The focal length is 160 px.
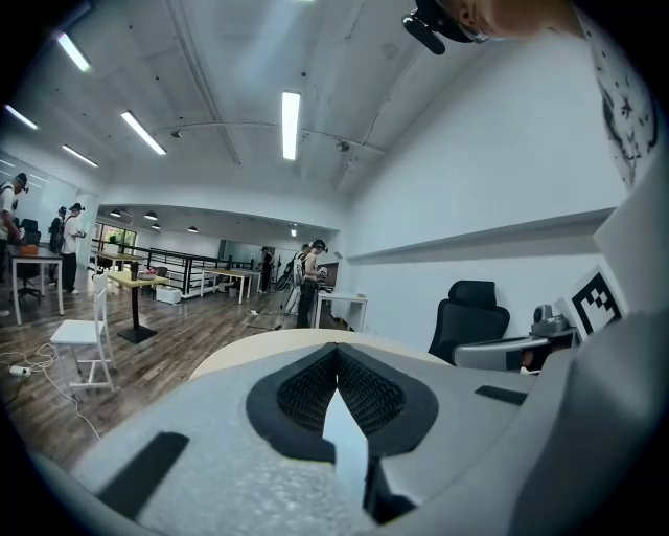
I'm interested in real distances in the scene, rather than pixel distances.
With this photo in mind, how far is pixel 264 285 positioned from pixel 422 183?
5360 mm

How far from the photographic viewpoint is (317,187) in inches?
139.42

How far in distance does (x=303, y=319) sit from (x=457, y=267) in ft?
7.15

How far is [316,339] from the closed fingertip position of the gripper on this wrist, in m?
0.77

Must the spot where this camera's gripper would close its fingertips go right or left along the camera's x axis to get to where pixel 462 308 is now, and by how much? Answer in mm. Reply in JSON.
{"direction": "right", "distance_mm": 873}

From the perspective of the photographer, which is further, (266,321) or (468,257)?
(266,321)

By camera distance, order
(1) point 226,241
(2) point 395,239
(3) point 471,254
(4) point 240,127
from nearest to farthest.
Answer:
(3) point 471,254 < (2) point 395,239 < (4) point 240,127 < (1) point 226,241

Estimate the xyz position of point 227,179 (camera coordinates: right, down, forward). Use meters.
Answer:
(-2.448, -1.978, 3.047)

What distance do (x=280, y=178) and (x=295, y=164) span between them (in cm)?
50.3

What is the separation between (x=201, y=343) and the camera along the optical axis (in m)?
1.51

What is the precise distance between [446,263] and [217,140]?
4398 mm

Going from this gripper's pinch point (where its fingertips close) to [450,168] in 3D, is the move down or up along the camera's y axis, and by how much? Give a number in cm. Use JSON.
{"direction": "up", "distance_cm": 86.0}

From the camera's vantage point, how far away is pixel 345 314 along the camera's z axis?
322.4 centimetres

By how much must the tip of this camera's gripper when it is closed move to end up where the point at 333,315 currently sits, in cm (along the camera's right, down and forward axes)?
(3.6, 124.2, 375.1)

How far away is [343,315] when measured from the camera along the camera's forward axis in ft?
10.88

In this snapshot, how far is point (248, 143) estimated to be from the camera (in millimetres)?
2483

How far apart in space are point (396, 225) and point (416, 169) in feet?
2.22

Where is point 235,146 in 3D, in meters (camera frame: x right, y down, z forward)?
(-1.986, -2.435, 2.510)

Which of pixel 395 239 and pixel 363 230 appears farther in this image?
pixel 363 230

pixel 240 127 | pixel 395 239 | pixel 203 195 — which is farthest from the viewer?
pixel 203 195

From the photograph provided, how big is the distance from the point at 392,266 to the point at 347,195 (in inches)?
96.78

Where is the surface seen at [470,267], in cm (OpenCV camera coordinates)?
(103.0, 2.5, 95.5)

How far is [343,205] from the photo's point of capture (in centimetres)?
366.4

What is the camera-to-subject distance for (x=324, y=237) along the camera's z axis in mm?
5272

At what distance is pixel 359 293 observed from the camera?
9.402 ft

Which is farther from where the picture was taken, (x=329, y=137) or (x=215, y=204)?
(x=215, y=204)

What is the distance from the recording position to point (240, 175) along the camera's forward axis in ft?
10.25
